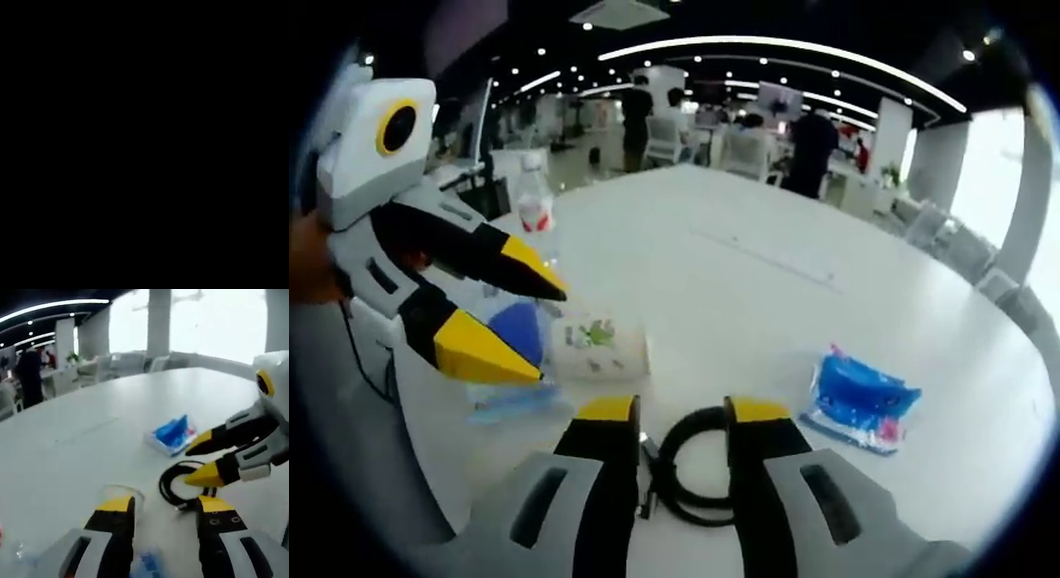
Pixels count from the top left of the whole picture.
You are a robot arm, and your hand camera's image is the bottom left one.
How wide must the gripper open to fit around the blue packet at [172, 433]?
Approximately 8.6 cm
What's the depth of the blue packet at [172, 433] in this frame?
Approximately 38.4 cm
